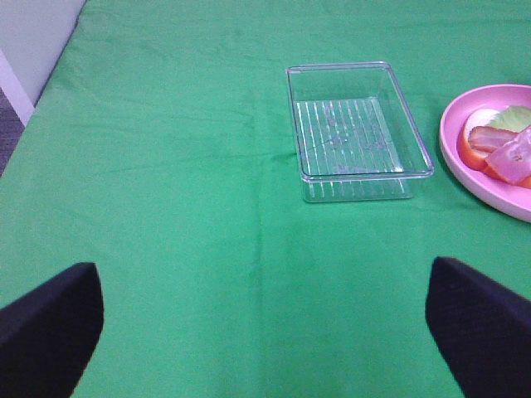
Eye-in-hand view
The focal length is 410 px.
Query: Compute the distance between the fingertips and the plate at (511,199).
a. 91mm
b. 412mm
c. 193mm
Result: b. 412mm
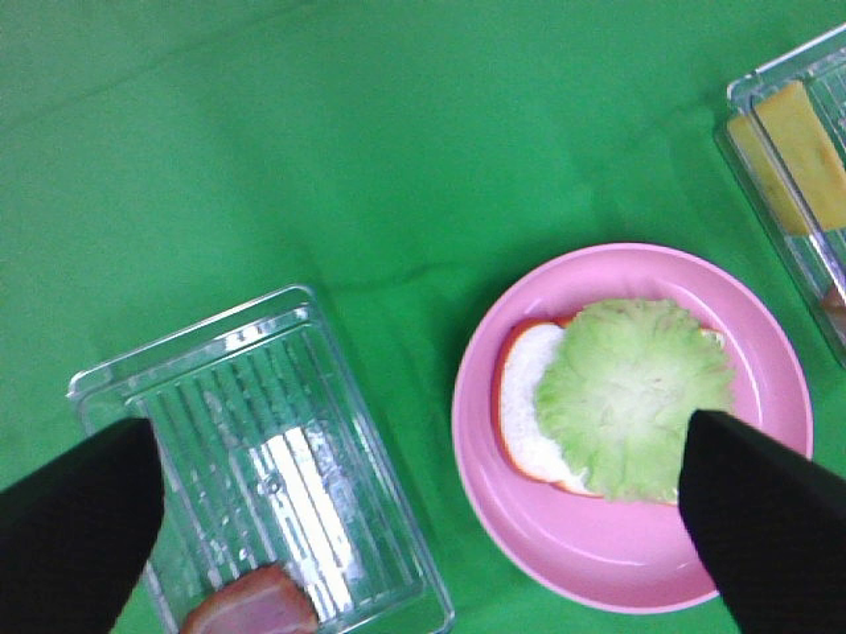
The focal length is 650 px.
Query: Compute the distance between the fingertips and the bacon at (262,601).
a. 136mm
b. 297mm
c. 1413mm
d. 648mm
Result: b. 297mm
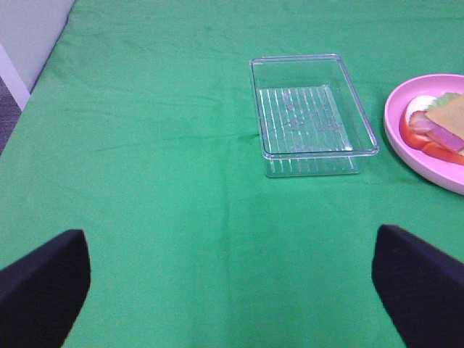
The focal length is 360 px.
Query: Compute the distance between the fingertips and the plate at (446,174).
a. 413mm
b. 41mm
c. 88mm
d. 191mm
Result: a. 413mm
